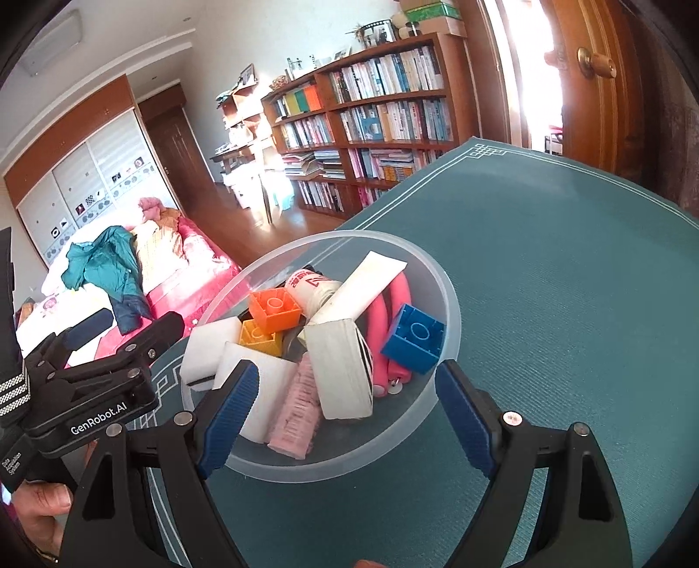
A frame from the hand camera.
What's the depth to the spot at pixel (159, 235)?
It's 1.127 m away.
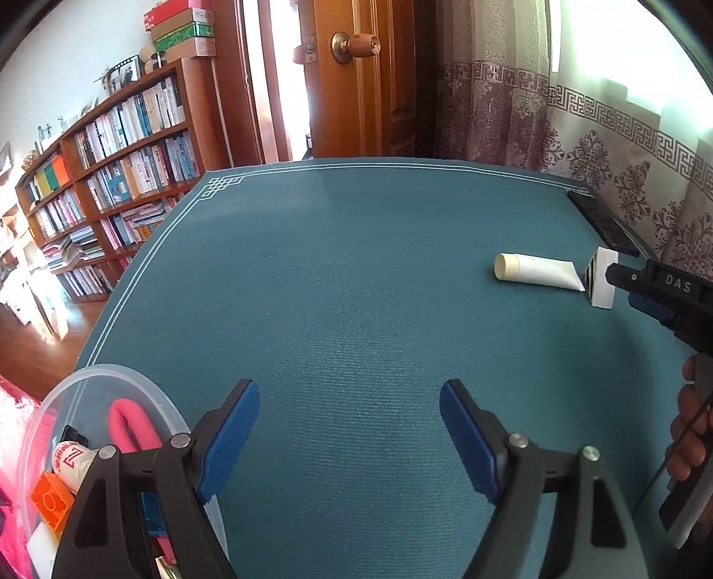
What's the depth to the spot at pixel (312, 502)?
It's 0.115 m away.
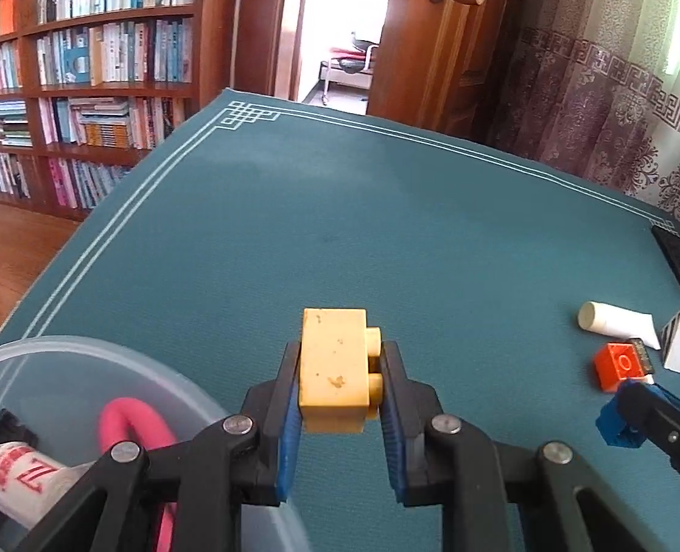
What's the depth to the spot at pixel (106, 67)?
It's 0.893 m away.
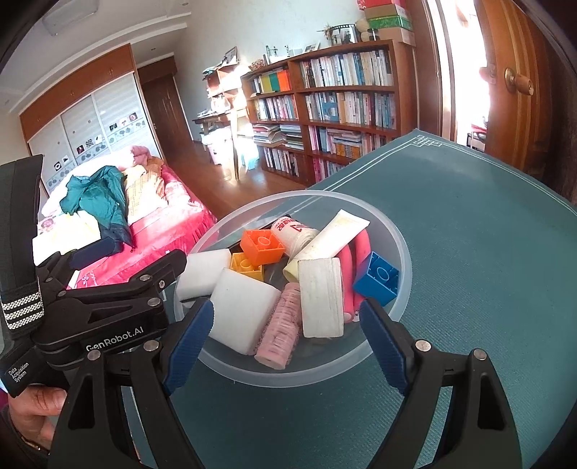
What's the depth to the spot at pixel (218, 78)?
It's 2.040 m away.
